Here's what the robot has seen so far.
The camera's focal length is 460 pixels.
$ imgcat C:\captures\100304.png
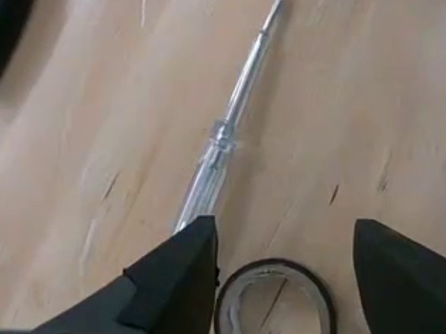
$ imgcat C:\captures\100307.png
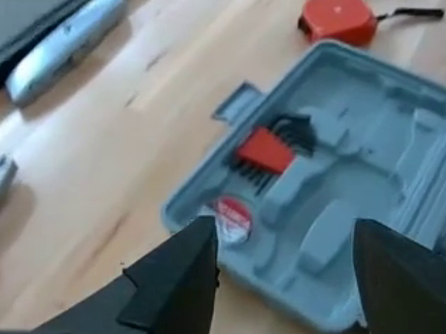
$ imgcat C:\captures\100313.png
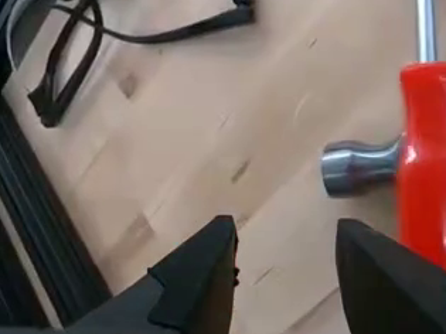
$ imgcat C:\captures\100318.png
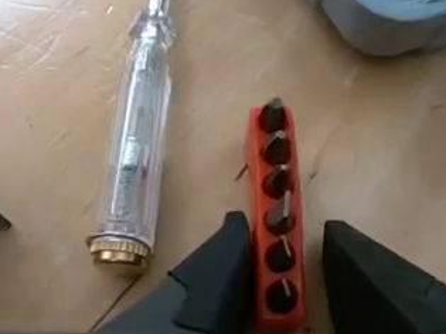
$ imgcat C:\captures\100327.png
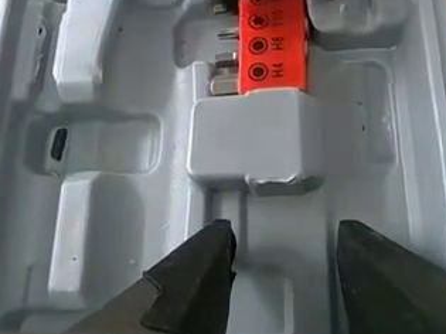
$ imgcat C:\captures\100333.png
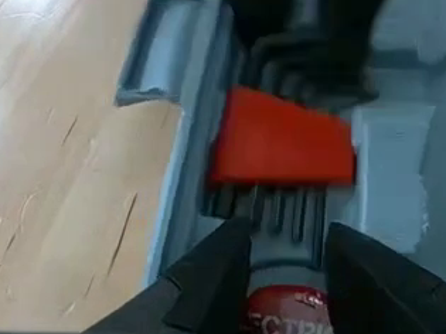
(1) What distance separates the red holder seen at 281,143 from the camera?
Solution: Its depth is about 11.8 cm.
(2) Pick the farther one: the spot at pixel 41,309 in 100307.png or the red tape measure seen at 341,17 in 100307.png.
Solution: Probably the red tape measure seen at 341,17 in 100307.png.
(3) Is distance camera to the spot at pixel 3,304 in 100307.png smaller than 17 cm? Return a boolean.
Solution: false
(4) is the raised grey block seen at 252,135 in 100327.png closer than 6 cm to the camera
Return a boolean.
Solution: false
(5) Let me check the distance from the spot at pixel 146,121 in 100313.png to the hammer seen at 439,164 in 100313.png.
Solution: 14.8 cm or so.
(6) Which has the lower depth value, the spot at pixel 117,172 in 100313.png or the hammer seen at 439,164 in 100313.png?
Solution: Closer: the hammer seen at 439,164 in 100313.png
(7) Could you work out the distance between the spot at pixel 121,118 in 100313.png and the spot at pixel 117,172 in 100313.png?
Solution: approx 2.8 cm
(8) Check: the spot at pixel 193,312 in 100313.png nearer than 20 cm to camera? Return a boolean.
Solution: true
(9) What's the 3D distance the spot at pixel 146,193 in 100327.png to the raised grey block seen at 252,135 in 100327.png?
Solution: Approximately 3.3 cm.
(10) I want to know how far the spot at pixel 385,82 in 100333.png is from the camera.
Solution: It's about 14.2 cm away.
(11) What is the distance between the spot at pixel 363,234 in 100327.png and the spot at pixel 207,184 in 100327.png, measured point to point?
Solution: The distance is about 3.7 cm.
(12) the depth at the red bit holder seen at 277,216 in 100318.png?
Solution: It's roughly 9.8 cm from the lens.
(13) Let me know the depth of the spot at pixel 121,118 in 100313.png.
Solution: I'd estimate 24.2 cm.
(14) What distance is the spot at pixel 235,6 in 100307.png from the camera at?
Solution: Roughly 43.8 cm from the viewpoint.
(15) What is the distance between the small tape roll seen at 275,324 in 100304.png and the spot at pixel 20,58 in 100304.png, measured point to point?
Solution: My estimate is 16.8 cm.
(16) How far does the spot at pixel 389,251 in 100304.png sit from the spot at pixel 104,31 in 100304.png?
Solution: Around 17.1 cm, point to point.
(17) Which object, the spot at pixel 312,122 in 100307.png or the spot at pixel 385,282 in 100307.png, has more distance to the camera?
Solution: Probably the spot at pixel 312,122 in 100307.png.
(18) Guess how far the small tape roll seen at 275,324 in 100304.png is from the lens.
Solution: Looks like 17.1 cm.
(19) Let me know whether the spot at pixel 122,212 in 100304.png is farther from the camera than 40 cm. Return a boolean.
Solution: false
